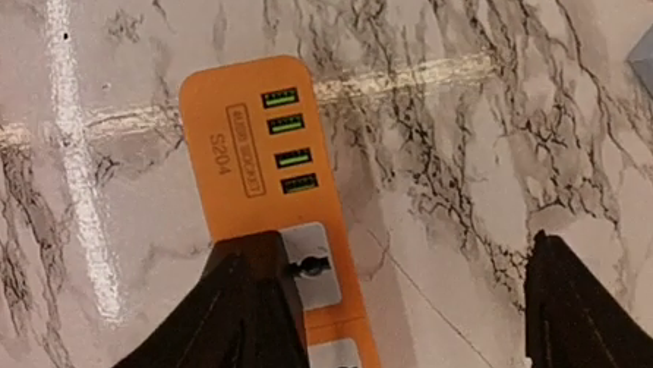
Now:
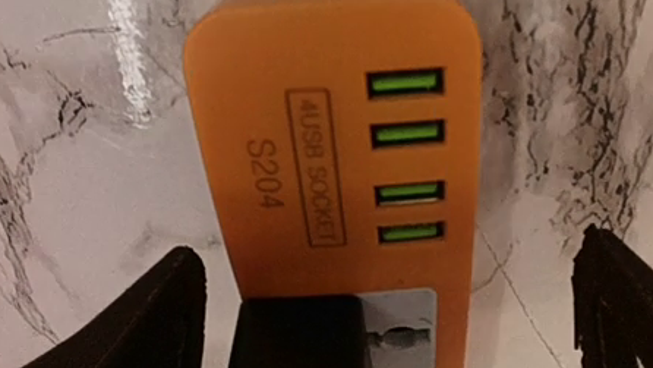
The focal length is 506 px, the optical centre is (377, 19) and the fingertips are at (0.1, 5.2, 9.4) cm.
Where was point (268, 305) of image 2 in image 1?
[231, 242]
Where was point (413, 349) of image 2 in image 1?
[322, 278]
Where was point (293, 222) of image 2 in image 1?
[237, 181]
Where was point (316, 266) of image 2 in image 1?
[252, 211]
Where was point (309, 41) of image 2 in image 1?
[234, 82]
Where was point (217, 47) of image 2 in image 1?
[194, 91]
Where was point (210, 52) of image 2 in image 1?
[191, 93]
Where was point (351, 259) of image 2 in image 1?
[270, 204]
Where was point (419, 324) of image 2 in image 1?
[320, 253]
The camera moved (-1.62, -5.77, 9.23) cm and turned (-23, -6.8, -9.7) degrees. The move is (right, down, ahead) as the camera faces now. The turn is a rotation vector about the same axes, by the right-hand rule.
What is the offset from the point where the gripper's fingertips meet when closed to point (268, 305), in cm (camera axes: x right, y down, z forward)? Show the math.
Same point in image 1: (231, 242)
Lens distortion: large, but it mostly cancels out here
Without the rotation = (231, 242) rotated by (23, 6.8, 9.7) degrees = (288, 4)
Disparity in y = 4 - 305 = -301 px
Pixels from centre = 4 - 19 = -15 px
Depth = (focal length * move down - pixels from centre * move ahead) / disparity = (506 * (-5.77) - (-15) * 9.23) / (-301) = (-2919.62 - (-138.45)) / (-301) = -2781.17 / (-301) = 9.2 cm
Right of the camera ≈ -2.3 cm
Down from the camera ≈ 6.0 cm
Offset = (right, down, depth) - fingertips = (-2.3, 6.0, 9.2) - (0.1, 5.2, 9.4) = (-2.4, 0.8, -0.2) cm
Between the fingers? maybe
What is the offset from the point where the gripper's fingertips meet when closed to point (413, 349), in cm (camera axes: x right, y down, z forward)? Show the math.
Same point in image 1: (322, 278)
Lens distortion: large, but it mostly cancels out here
Without the rotation = (322, 278) rotated by (23, 6.8, 9.7) degrees = (363, 49)
Disparity in y = 49 - 349 = -300 px
Pixels from centre = 49 - 19 = 30 px
Depth = (focal length * move down - pixels from centre * move ahead) / disparity = (506 * (-5.77) - 30 * 9.23) / (-300) = (-2919.62 - 276.9) / (-300) = -3196.52 / (-300) = 10.7 cm
Right of the camera ≈ 0.9 cm
Down from the camera ≈ 8.2 cm
Offset = (right, down, depth) - fingertips = (0.9, 8.2, 10.7) - (0.1, 5.2, 9.4) = (0.8, 3.0, 1.3) cm
Between the fingers? no
